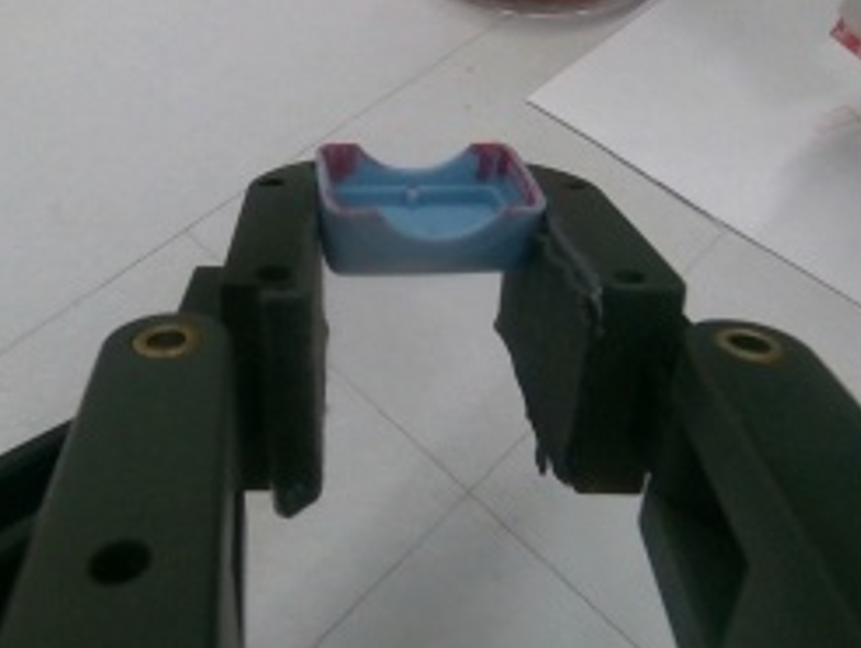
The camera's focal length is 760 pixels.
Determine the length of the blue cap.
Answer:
~23 millimeters
